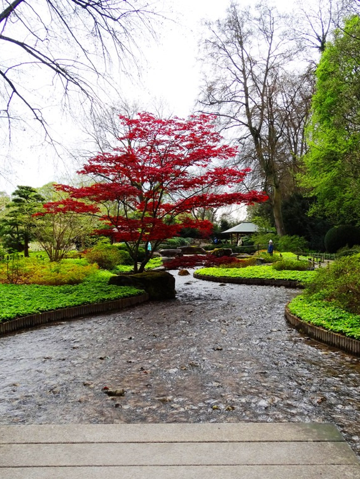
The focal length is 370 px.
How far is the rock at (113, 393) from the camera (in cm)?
347.3
